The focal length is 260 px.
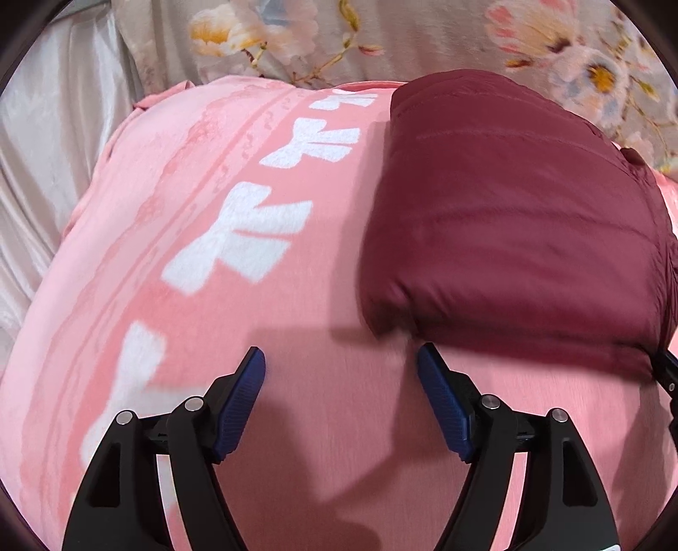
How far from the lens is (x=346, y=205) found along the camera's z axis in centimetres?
19.3

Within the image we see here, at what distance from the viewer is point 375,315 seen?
0.354ft

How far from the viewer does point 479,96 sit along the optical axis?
0.401 feet

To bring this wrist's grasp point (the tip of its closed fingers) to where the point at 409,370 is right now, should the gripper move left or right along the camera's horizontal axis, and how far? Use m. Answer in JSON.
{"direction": "right", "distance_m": 0.032}

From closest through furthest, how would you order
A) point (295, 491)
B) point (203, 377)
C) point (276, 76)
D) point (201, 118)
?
point (295, 491) < point (203, 377) < point (201, 118) < point (276, 76)

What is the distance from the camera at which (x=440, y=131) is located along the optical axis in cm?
11.9

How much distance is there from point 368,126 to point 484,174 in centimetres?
22.9

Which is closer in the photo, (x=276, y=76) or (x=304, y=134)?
(x=304, y=134)

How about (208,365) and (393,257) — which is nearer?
(393,257)

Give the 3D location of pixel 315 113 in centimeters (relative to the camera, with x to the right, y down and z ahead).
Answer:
(-3.3, -23.2, 29.9)

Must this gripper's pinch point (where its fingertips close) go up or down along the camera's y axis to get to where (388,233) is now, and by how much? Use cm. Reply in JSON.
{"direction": "up", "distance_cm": 5.6}

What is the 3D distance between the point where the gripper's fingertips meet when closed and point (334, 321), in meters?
0.02

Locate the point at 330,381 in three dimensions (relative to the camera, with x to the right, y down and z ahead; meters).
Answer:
(-0.005, 0.044, 0.115)

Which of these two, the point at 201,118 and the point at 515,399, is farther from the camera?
the point at 201,118

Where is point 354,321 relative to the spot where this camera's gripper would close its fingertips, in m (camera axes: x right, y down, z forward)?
(0.008, -0.016, 0.002)

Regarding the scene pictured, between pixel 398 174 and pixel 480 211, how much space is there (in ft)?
0.16

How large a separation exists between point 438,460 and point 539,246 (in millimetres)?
95

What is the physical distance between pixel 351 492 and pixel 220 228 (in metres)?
0.19

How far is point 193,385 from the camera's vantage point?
0.376ft

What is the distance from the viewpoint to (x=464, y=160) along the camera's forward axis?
104 mm

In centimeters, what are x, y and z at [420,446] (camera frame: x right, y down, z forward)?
(3.4, 6.8, 9.2)

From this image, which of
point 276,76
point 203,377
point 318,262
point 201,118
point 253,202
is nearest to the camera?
point 203,377

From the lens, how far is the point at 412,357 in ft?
0.39

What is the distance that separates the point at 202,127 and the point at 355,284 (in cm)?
29.7

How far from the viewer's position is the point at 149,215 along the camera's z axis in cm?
21.4

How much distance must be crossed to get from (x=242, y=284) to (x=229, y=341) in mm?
38

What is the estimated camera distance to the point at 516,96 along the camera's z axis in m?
0.12
